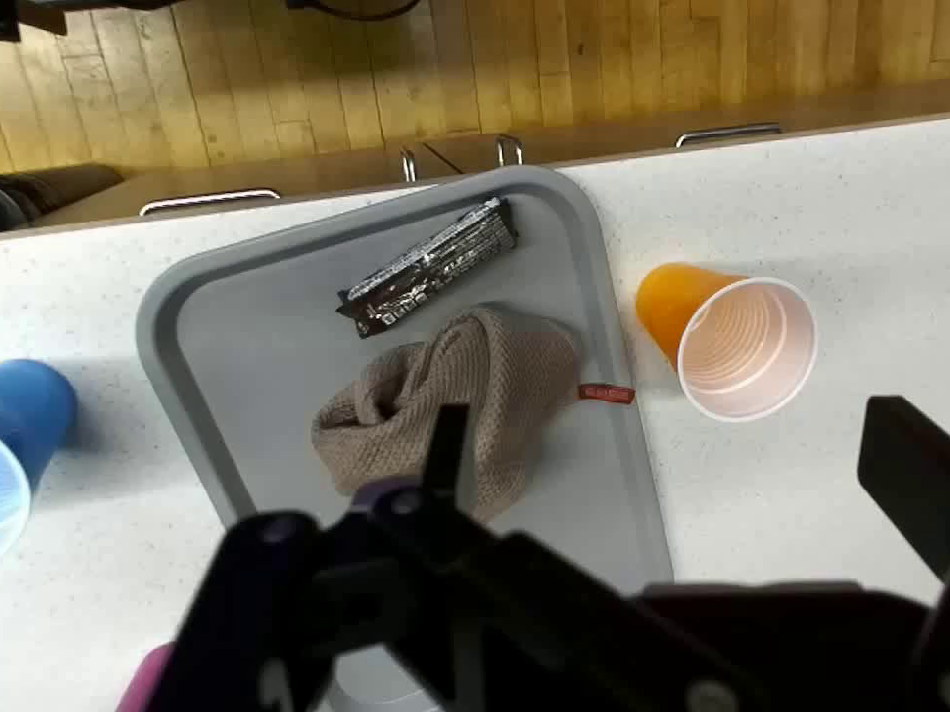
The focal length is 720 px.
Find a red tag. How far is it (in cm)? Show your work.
Position in the image: (593, 392)
Edges: (578, 389), (635, 396)
Apparent span = sqrt((635 - 578)**2 + (396 - 389)**2) = 57 px
Real span ~ 4.2 cm
Distance = focal length * real span / apparent span = 720 * 4.2 / 57 = 53.1 cm
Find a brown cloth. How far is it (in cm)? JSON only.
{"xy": [497, 364], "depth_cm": 44.6}
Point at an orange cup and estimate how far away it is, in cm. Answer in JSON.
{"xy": [729, 322], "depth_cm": 49.6}
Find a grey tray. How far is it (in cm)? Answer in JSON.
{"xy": [250, 352], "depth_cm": 47.6}
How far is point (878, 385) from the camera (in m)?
0.609
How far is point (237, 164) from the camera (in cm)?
121.7
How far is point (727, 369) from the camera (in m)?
0.490
